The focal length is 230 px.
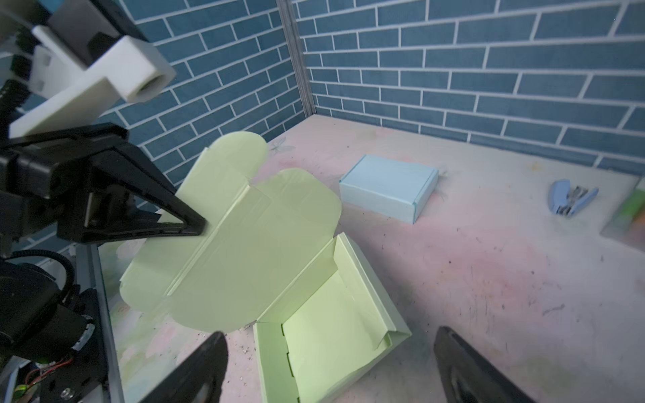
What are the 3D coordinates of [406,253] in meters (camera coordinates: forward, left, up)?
(0.351, -0.121, -0.061)

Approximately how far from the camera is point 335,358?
23.2cm

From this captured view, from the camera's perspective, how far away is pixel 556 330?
247mm

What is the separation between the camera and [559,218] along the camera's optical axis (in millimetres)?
340

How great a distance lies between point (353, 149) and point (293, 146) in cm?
19.1

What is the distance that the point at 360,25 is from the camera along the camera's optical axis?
0.580 metres

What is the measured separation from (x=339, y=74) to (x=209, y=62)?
1.224 feet

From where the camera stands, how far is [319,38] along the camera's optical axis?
694 millimetres

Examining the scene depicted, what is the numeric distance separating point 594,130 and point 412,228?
362 mm

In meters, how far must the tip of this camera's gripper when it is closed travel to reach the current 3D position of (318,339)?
0.178

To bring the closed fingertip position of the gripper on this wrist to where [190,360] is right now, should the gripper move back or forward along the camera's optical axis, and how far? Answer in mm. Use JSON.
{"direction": "back", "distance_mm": 19}

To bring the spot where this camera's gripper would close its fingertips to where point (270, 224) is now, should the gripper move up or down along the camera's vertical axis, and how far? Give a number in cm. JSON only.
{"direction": "up", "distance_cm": 3.9}

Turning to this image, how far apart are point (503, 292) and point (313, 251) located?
245mm

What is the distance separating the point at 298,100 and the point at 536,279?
2.729 ft

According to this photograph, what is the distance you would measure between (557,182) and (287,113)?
2.508 feet

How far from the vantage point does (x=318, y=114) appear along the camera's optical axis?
82.8 cm

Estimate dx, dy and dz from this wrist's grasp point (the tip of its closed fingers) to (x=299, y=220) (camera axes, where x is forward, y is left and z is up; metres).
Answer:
(0.120, 0.026, 0.042)

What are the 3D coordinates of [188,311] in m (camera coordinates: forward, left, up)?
(0.231, 0.142, -0.096)

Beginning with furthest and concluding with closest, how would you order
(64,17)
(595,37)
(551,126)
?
(551,126), (595,37), (64,17)

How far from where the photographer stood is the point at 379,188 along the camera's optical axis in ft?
1.328

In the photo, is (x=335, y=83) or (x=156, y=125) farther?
(x=335, y=83)

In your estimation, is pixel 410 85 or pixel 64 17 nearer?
pixel 64 17

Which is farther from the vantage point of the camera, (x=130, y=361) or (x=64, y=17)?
(x=130, y=361)

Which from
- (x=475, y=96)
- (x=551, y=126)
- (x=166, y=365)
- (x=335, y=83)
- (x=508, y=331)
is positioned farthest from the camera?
(x=335, y=83)

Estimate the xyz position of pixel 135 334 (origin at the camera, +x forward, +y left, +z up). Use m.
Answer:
(0.348, 0.296, -0.177)

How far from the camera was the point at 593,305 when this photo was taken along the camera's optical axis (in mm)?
257

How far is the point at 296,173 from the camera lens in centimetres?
19.0
